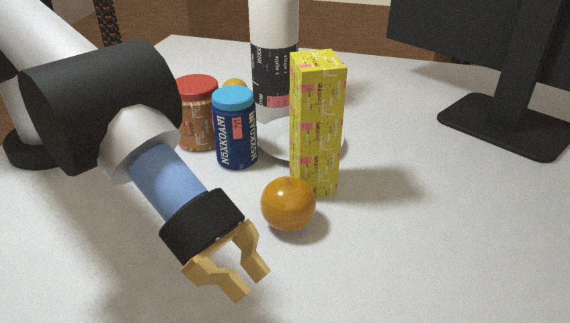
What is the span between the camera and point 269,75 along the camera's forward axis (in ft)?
2.533

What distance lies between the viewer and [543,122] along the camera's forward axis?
32.23 inches

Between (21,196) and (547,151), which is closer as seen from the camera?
(21,196)

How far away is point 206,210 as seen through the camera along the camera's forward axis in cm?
37.9

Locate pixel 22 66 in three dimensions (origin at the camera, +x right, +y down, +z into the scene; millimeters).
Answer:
(-281, -102, 457)

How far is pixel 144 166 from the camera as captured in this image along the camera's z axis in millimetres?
389

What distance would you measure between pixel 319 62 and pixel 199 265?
31.2cm

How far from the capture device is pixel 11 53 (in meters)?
0.478

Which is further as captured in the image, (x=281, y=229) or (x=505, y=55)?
(x=505, y=55)

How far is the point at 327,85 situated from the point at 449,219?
0.871 feet

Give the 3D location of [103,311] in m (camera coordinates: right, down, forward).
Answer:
(-0.209, 0.173, 0.490)

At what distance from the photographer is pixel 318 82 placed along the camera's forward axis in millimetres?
542

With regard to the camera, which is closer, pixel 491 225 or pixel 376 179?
pixel 491 225

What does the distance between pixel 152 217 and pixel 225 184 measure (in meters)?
0.123

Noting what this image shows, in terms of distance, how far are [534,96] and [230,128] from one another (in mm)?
691

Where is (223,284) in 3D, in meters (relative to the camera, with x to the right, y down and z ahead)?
(-0.055, 0.110, 0.380)

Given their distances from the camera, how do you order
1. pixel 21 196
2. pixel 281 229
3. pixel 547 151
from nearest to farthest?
pixel 281 229 → pixel 21 196 → pixel 547 151

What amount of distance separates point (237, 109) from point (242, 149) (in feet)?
0.236

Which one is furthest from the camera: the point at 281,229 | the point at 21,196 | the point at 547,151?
the point at 547,151

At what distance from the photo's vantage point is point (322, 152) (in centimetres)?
60.6

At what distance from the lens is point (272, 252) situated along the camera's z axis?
563mm

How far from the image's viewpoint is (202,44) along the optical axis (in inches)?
47.19

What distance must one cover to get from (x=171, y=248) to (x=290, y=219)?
208 millimetres
